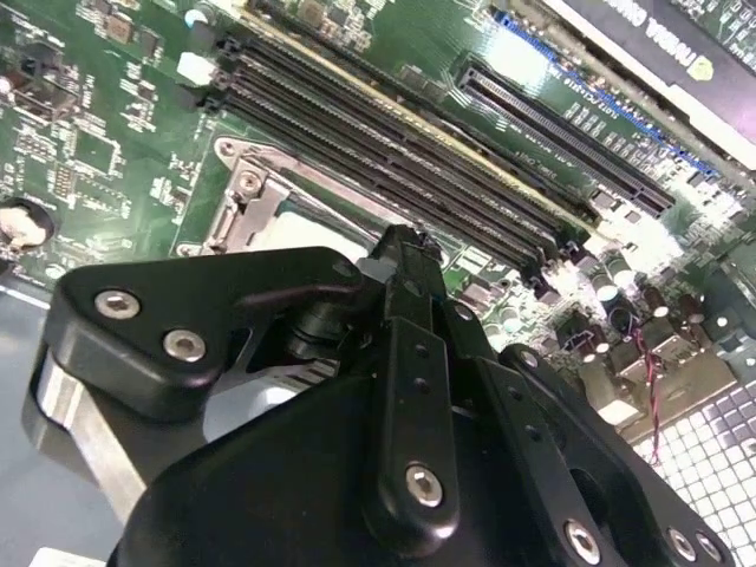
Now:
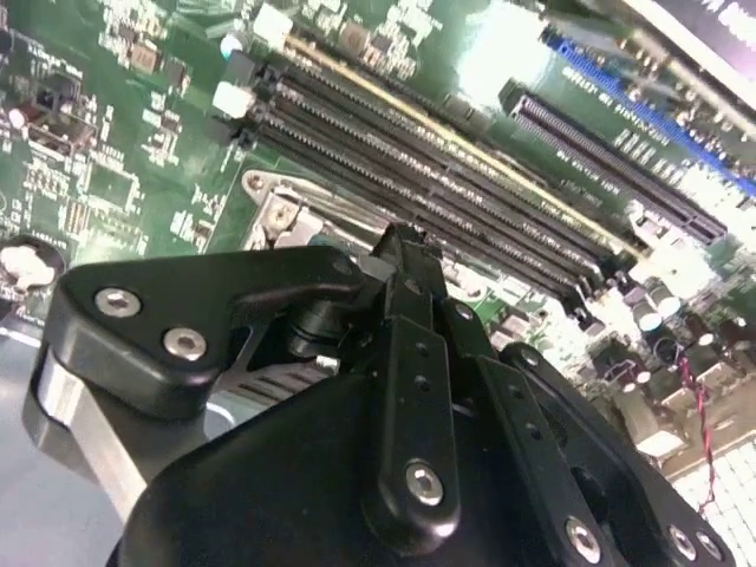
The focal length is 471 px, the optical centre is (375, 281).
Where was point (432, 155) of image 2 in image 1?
[391, 125]
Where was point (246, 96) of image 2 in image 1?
[210, 66]
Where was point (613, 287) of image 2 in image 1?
[568, 258]
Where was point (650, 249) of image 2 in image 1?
[604, 222]
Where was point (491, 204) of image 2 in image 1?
[450, 175]
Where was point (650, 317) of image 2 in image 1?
[607, 288]
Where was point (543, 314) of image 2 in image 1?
[506, 284]
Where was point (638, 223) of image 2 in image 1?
[592, 196]
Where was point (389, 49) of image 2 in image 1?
[345, 22]
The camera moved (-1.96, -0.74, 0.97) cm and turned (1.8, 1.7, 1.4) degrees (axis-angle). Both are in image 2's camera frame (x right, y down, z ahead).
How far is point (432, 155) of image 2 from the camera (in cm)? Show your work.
Same point in image 1: (391, 125)
Lens distortion: small
With the camera's turn undone = (391, 125) rotated by (-1.8, -1.7, -1.4) degrees = (373, 141)
Parallax in x = 373 - 432 = -59 px
Pixels from centre = 373 - 375 = -2 px
Depth = (focal length * move right - pixels from centre * move ahead) / parallax = (471 * (-1.96) - (-2) * 0.97) / (-59) = (-923.16 - (-1.94)) / (-59) = -921.22 / (-59) = 15.6 cm
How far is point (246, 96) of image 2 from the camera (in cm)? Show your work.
Same point in image 1: (210, 66)
Lens distortion: small
With the camera's turn undone = (210, 66) rotated by (-1.8, -1.7, -1.4) degrees = (191, 86)
Parallax in x = 191 - 246 = -55 px
Pixels from centre = 191 - 375 = -184 px
Depth = (focal length * move right - pixels from centre * move ahead) / parallax = (471 * (-1.96) - (-184) * 0.97) / (-55) = (-923.16 - (-178.48)) / (-55) = -744.68 / (-55) = 13.5 cm
